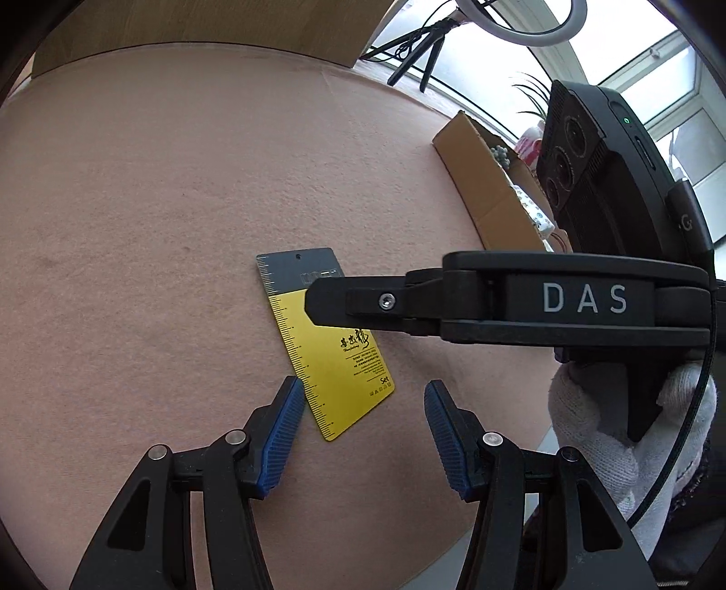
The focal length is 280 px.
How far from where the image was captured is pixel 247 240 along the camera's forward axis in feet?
0.446

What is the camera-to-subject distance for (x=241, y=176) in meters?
0.148

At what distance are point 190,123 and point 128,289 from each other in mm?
137

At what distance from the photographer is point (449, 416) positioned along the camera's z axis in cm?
8.6

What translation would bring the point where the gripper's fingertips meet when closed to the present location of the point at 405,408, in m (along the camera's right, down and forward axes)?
(0.023, 0.020, 0.017)

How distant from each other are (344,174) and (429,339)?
0.138 metres

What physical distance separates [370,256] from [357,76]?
35.4 cm

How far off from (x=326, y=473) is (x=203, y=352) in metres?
0.077

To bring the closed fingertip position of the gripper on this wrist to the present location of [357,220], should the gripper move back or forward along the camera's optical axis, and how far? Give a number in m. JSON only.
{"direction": "forward", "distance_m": 0.055}

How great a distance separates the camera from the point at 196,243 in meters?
0.119

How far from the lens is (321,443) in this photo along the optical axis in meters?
0.117

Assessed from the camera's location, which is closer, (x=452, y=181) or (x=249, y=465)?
(x=249, y=465)

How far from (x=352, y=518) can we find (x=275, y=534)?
3.8cm

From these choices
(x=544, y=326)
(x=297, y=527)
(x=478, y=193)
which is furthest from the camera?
(x=478, y=193)

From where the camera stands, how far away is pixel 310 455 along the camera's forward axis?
112 millimetres

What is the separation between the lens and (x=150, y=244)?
10.5 centimetres

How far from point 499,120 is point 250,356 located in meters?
1.114

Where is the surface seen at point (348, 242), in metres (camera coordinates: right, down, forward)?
(-0.010, -0.043, 0.173)

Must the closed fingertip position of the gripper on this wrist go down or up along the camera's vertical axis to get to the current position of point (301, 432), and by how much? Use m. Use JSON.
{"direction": "down", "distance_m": 0.020}

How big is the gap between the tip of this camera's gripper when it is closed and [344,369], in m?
0.013

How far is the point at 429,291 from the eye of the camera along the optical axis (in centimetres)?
7.7

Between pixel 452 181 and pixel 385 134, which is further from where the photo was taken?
pixel 452 181

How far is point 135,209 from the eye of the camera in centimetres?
10.4

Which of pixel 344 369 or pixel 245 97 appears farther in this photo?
pixel 245 97

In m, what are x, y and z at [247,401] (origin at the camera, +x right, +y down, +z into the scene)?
(-0.050, 0.039, 0.107)

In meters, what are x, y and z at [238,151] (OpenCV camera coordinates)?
(-0.086, -0.108, 0.155)

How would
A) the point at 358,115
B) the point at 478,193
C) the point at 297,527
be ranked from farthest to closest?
the point at 478,193, the point at 358,115, the point at 297,527
